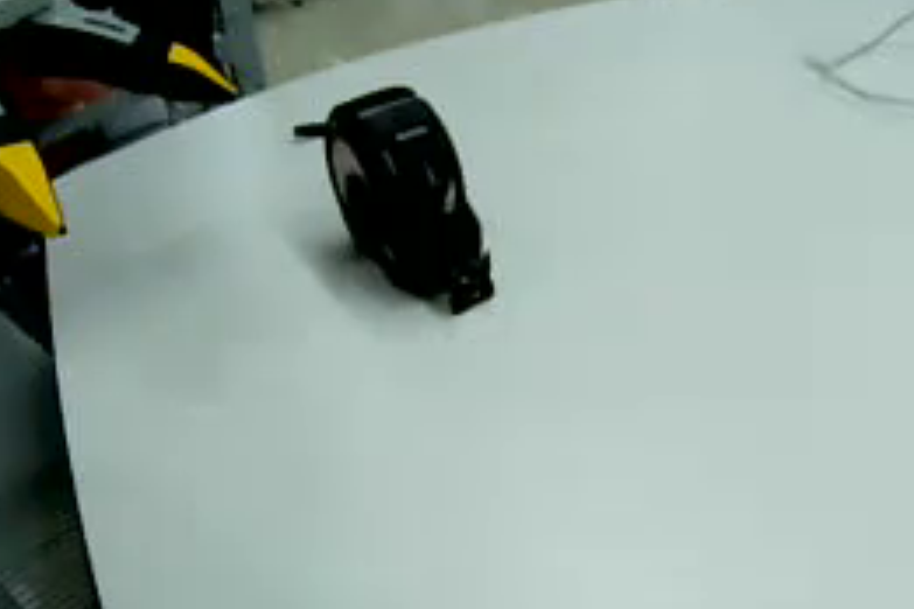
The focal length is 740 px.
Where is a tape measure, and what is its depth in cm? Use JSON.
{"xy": [407, 187], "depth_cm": 31.4}
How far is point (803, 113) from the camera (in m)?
0.493
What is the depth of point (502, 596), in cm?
21.7
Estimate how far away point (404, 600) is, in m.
0.217
